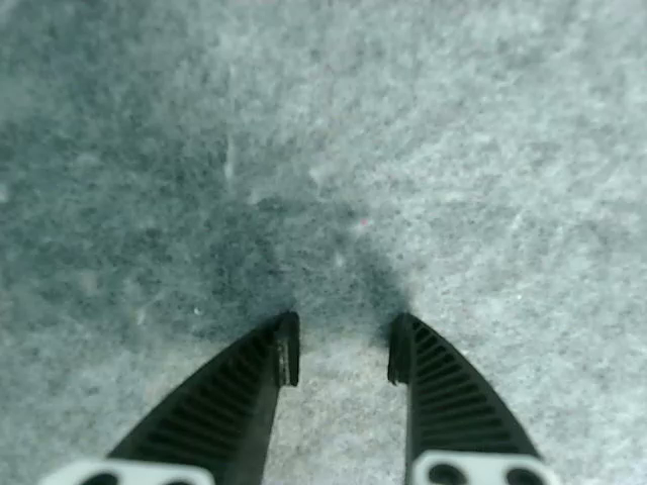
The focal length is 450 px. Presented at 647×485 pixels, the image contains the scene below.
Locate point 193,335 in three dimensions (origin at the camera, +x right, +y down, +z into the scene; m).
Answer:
(-0.037, 0.024, 0.120)

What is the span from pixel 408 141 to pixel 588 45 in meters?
0.046

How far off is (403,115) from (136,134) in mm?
64

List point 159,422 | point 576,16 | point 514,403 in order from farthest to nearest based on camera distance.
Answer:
point 514,403
point 576,16
point 159,422

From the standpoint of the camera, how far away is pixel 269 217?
114mm

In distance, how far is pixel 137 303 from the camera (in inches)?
4.66

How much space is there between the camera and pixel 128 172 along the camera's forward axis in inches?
4.41

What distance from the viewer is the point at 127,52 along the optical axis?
0.348 ft

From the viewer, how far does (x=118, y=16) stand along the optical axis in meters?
0.105

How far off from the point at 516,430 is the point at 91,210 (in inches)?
4.22

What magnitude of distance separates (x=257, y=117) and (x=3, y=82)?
0.061 meters

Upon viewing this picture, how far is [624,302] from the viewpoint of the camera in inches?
4.66

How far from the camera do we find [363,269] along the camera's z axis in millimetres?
117

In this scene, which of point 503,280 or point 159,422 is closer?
point 159,422

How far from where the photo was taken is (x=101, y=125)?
0.110 meters

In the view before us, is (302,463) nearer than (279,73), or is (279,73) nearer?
(279,73)

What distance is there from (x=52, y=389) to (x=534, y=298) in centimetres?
13.1

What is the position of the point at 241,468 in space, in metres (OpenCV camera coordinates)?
(-0.016, 0.039, 0.080)

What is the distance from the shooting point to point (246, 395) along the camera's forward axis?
3.64 inches

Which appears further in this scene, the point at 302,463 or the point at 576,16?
the point at 302,463

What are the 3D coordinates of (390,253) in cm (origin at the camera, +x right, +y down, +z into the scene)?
(1.5, 0.2, 11.6)

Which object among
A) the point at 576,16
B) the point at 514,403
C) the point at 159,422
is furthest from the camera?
the point at 514,403

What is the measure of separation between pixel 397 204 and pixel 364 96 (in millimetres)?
27
